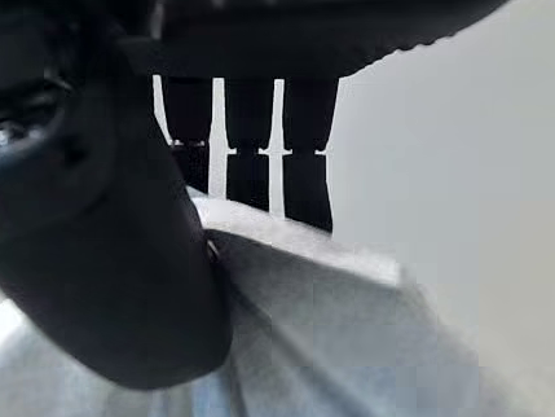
Input: Could you work out the distance between the spot at pixel <296, 105> and the spot at pixel <199, 258>?
(a) 14 cm (b) 4 cm (c) 2 cm (d) 8 cm
Output: (d) 8 cm
Input: Camera distance of the spot at pixel <157, 145>?
(a) 4 cm (b) 12 cm (c) 6 cm (d) 8 cm
Output: (c) 6 cm
Input: Please identify which of the spot at pixel <199, 258> and the spot at pixel <205, 143> is nearest the camera.
(a) the spot at pixel <205, 143> (b) the spot at pixel <199, 258>
Output: (b) the spot at pixel <199, 258>
Input: Give me the direct distance from the spot at pixel <157, 145> to the spot at pixel <308, 91>.
(a) 3 cm (b) 8 cm (c) 2 cm (d) 5 cm
Output: (b) 8 cm
Input: Say the depth of the spot at pixel <296, 105>.
(a) 13 cm (b) 20 cm
Output: (a) 13 cm
Input: I want the depth gap: how far behind the spot at pixel <159, 200> is the spot at pixel <308, 91>?
(a) 7 cm (b) 11 cm (c) 17 cm (d) 27 cm
Output: (a) 7 cm
Input: Estimate how far from the lens the spot at pixel <223, 386> is.
(a) 4 cm (b) 8 cm
Output: (b) 8 cm
